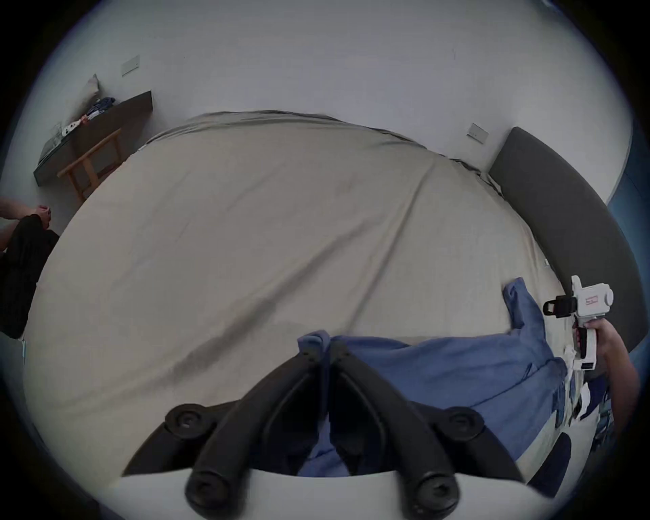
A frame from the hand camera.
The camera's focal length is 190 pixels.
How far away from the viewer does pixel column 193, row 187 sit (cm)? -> Looks like 33.0 centimeters.
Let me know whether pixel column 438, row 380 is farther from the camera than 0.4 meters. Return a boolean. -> false
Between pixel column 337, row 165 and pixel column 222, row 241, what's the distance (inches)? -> Just about 14.2 inches.
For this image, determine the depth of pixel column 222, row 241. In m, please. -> Pixel column 222, row 241 sits about 0.263 meters away.
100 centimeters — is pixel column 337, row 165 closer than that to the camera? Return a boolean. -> true
